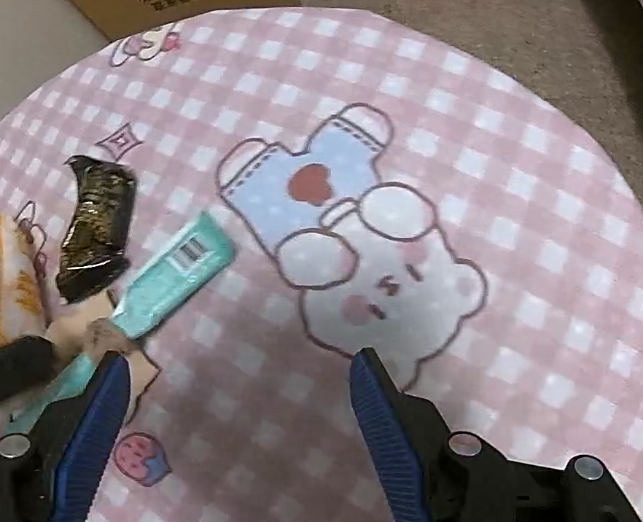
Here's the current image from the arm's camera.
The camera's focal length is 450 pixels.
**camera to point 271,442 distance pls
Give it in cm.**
around 17.8 cm

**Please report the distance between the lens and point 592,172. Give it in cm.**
around 17.4 cm

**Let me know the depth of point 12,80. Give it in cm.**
around 63.7 cm

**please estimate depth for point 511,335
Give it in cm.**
around 16.8 cm

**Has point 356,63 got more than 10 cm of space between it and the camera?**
yes

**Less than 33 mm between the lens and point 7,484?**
no

